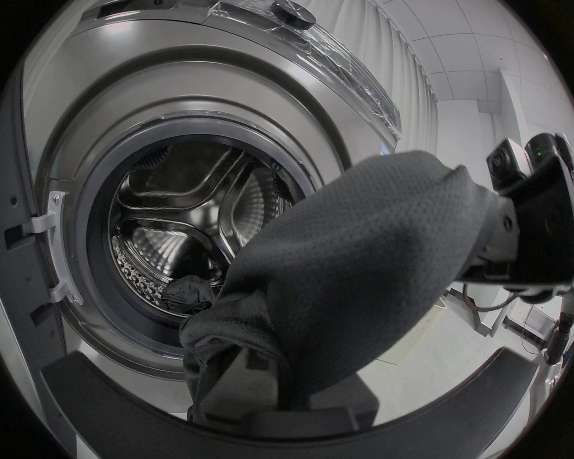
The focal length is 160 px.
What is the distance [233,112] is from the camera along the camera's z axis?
126 millimetres

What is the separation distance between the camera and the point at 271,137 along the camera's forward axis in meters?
0.15

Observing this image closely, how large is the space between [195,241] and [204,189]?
0.15m

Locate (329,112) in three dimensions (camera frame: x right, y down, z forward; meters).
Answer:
(0.054, -0.149, 0.164)

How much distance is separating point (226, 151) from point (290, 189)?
318 mm

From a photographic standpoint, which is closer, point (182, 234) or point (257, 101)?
point (257, 101)

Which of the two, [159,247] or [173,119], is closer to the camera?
[173,119]

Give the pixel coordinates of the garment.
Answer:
(359, 256)

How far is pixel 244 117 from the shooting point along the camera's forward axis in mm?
132

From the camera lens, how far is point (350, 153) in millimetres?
202

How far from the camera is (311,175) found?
0.615 ft

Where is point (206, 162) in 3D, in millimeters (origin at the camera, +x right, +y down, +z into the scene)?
(-215, -180, 367)

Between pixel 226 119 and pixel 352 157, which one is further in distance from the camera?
pixel 352 157

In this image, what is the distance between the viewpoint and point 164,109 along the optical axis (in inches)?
3.71

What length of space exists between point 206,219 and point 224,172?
136 millimetres

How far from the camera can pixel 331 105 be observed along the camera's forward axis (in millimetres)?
162

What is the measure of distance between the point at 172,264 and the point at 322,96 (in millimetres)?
535

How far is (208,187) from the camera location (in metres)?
0.38
